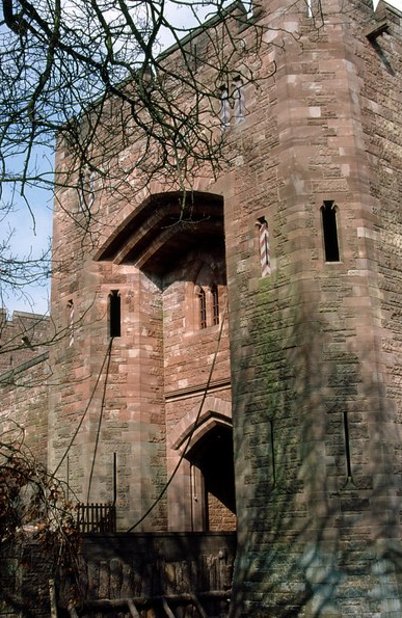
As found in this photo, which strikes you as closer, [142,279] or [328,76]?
[328,76]

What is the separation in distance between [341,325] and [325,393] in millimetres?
927

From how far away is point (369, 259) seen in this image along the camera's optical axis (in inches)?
441

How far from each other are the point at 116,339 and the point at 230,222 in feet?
12.2

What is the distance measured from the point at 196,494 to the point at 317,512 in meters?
4.70

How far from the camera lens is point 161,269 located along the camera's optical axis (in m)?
15.8

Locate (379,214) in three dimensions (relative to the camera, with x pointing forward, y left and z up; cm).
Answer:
(1162, -249, 132)

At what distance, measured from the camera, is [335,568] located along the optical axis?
9930 mm

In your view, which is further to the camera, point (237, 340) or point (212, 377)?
point (212, 377)

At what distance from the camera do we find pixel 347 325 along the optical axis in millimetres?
10848

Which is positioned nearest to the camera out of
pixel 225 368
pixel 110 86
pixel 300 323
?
pixel 110 86

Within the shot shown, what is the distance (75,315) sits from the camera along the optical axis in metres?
15.7

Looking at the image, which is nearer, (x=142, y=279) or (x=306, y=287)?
(x=306, y=287)

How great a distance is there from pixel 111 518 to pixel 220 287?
4.39 m

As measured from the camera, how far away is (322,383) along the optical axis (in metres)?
10.6

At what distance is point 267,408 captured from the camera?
11177 millimetres

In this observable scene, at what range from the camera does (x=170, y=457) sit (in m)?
14.8

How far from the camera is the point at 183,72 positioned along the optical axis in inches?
551

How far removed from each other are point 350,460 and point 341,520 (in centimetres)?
75

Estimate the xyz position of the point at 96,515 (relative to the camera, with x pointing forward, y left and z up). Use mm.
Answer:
(13659, 1727, -3402)

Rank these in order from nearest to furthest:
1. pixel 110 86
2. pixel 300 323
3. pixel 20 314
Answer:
pixel 110 86, pixel 300 323, pixel 20 314

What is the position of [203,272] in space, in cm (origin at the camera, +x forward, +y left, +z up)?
(1519, -4, 66)

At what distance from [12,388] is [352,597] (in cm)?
1128
